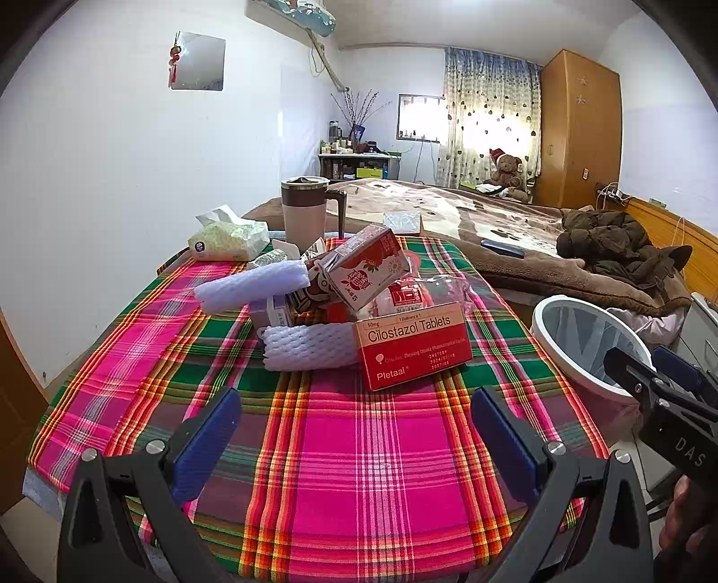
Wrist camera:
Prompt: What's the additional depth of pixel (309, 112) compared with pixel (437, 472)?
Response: 1800 mm

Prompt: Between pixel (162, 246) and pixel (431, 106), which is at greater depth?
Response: pixel (431, 106)

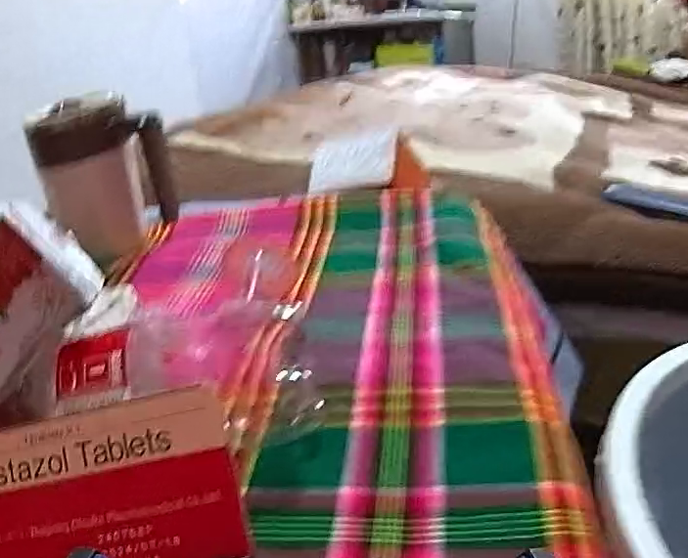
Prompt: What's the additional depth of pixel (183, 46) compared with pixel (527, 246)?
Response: 1366 mm

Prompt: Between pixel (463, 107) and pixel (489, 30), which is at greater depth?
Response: pixel (489, 30)

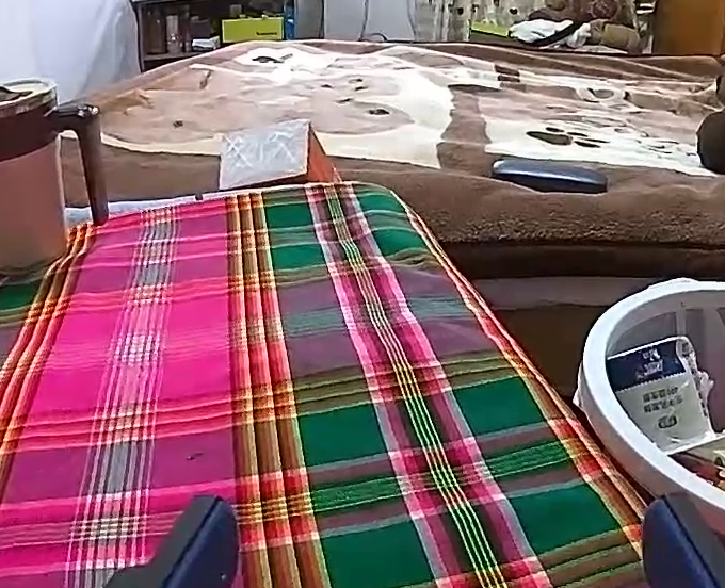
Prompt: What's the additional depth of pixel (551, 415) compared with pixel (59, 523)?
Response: 53 mm

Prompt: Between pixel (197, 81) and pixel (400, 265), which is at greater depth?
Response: pixel (197, 81)

